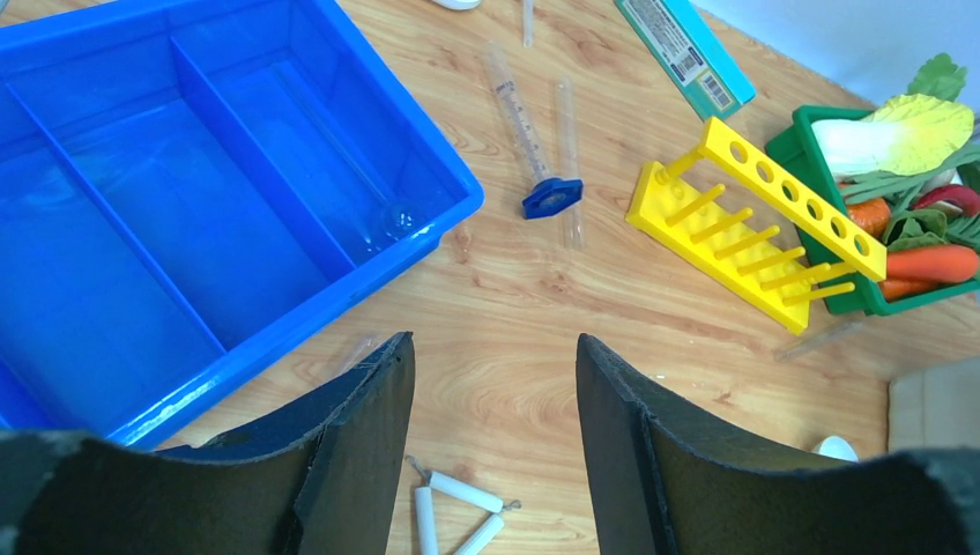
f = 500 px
> Compute the distance along the gripper's forward axis from the finger tips to the yellow rack at (675, 213).
26.7 centimeters.
> Relative to my fingertips, how far to the side is the blue tray at (236, 179)?
Left: 17.9 centimeters.
> How far forward, along the gripper's axis, is the blue tray at (236, 179) from the tips of the jaws?
18.6 centimeters.
> What lateral offset separates the yellow rack at (675, 213) from the gripper's fingertips?
Right: 16.7 centimeters.
